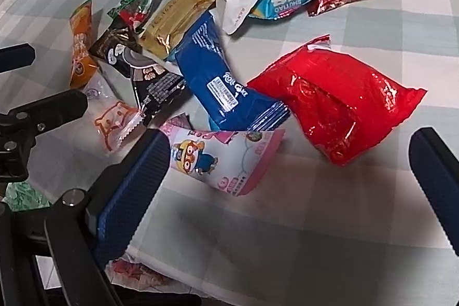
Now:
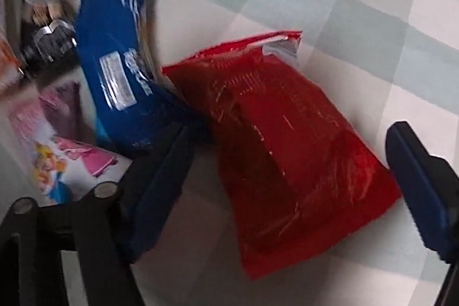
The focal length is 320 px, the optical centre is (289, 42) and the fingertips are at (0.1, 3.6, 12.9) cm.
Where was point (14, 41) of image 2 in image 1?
[130, 98]
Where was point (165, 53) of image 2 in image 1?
[244, 76]
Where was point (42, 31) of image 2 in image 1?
[153, 84]
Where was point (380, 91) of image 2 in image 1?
[395, 57]
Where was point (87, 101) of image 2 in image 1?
[199, 119]
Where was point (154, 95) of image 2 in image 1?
[249, 95]
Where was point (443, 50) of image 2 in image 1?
[434, 18]
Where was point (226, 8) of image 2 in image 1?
[275, 39]
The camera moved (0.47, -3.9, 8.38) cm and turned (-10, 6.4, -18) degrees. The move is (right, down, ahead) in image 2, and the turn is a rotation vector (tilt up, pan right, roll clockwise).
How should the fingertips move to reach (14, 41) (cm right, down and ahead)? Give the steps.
Same point in image 1: (130, 98)
Lens distortion: too large to triangulate
Depth by eye: about 13.5 cm
Right of the camera: about -16.0 cm
Down from the camera: about 0.0 cm
From the fingertips = (right, down, depth) - fingertips = (-16.0, 0.0, 13.5) - (0.1, 3.6, 12.9) = (-16.1, -3.6, 0.6) cm
If I closed now, would that point be between the fingertips? no
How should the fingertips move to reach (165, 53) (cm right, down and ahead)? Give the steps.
Same point in image 1: (244, 76)
Lens distortion: small
Corrected for the turn = (244, 76) rotated by (10, -6.4, 18) degrees = (208, -1)
Parallax in y = -1 - 53 = -54 px
Pixels from centre = -1 - 42 = -43 px
Depth = (focal length * move down - pixels from centre * move ahead) / parallax = (320 * (-3.9) - (-43) * 8.38) / (-54) = (-1248 - (-360.34)) / (-54) = -887.66 / (-54) = 16.4 cm
Right of the camera: about -6.7 cm
Down from the camera: about 0.6 cm
From the fingertips = (right, down, depth) - fingertips = (-6.7, 0.6, 16.4) - (0.1, 3.6, 12.9) = (-6.8, -3.0, 3.5) cm
If I closed now, would that point be between the fingertips? no
